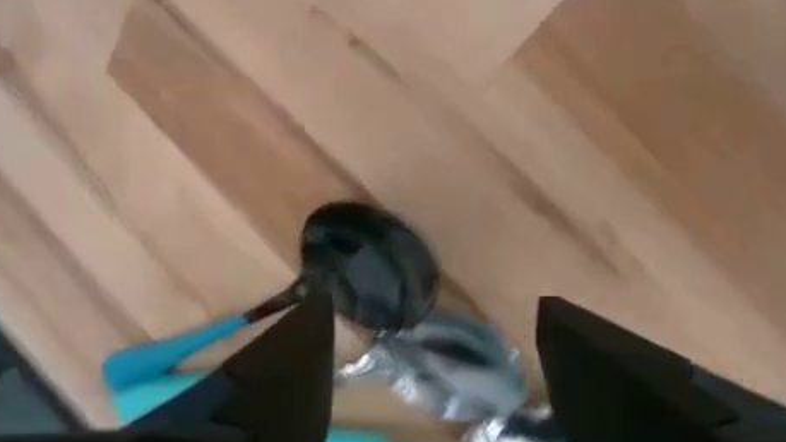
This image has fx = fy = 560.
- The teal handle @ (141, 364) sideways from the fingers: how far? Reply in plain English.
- With respect to the gripper tips, the lateral displacement of the teal handle @ (141, 364) is 12.2 centimeters to the left.
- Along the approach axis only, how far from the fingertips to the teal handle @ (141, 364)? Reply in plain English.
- Projected onto the approach axis, the distance from the fingertips to the teal handle @ (141, 364) comes to 10.5 centimeters.
